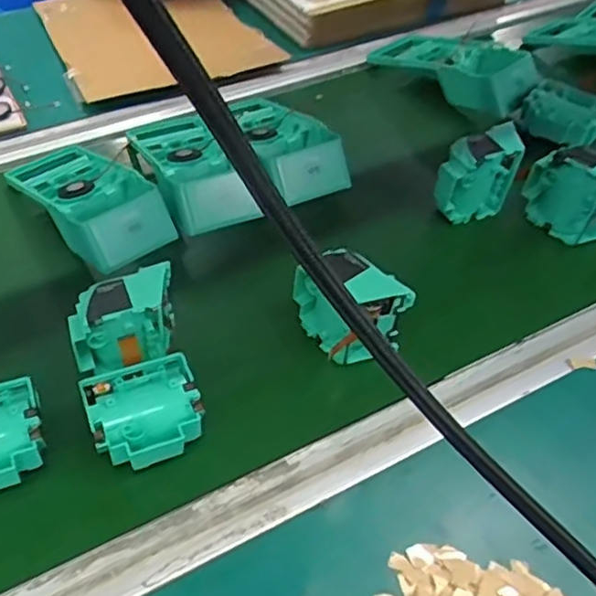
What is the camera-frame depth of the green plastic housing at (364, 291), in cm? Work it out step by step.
Edge pixels: (292, 297), (416, 297)
Real span across the line of sight ≈ 9.2 cm
Span in pixels = 416 - 292 = 124 px
Focal length ≈ 660 px
Distance from the camera = focal length * real span / span in pixels = 660 * 9.2 / 124 = 49.0 cm
